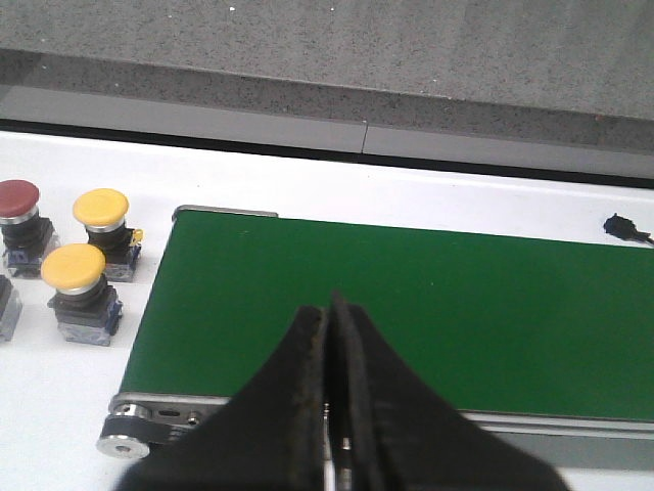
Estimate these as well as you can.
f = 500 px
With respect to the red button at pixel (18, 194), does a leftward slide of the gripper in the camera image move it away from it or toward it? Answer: toward it
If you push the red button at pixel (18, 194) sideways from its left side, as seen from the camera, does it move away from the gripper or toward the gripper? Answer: toward the gripper
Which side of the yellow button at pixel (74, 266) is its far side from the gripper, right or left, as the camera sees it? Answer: left
